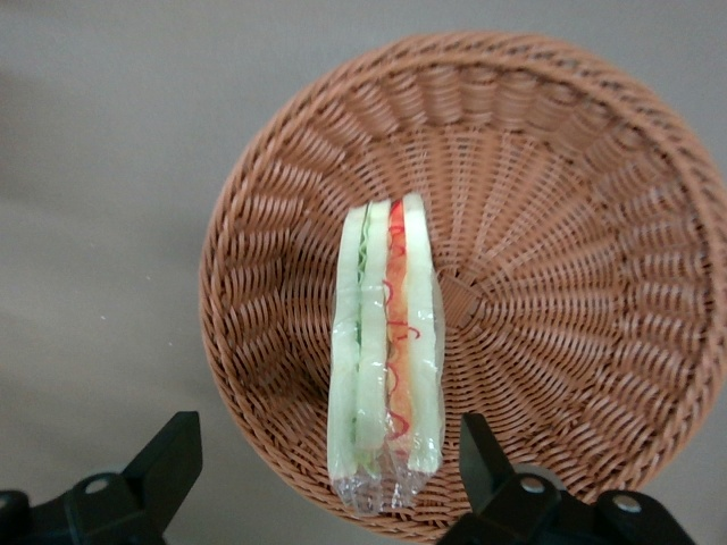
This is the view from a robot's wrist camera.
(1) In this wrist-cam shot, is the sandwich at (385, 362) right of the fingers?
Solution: yes
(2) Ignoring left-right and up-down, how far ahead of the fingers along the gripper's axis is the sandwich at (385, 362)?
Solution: Still 3.8 centimetres.
